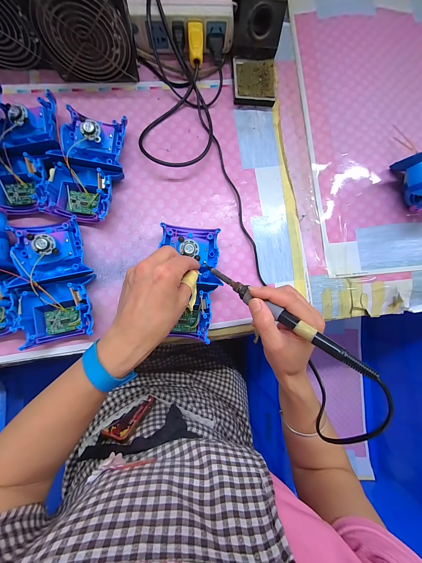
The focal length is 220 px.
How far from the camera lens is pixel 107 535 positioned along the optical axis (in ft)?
0.523

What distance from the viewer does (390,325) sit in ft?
2.393

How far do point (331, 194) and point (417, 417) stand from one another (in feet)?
2.348

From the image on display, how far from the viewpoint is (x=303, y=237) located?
14.14 inches

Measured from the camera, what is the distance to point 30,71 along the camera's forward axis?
0.341m

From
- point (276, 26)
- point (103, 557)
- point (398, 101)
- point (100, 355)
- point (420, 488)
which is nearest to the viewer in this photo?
point (103, 557)

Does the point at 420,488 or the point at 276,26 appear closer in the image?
the point at 276,26

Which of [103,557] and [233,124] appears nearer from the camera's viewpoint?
[103,557]

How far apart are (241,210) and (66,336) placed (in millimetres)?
307

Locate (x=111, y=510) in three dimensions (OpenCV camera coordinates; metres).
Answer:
(-0.079, 0.183, 0.175)

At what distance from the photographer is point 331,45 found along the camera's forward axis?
1.268 feet

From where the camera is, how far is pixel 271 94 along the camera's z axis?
359mm

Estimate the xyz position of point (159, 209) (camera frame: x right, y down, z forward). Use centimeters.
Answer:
(-7.9, -11.1, 33.9)

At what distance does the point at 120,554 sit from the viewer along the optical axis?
5.92 inches

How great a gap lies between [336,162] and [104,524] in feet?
1.716

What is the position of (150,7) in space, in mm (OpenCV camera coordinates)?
(-88, -399, 320)

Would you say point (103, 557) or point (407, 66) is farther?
point (407, 66)

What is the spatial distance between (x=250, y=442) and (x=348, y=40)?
2.490 feet

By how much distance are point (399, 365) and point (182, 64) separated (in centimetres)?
94.5

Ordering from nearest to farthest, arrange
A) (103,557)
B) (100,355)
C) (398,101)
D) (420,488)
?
(103,557), (100,355), (398,101), (420,488)

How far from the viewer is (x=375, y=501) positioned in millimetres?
697

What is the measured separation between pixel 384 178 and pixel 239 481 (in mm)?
465

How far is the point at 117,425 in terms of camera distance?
347 mm
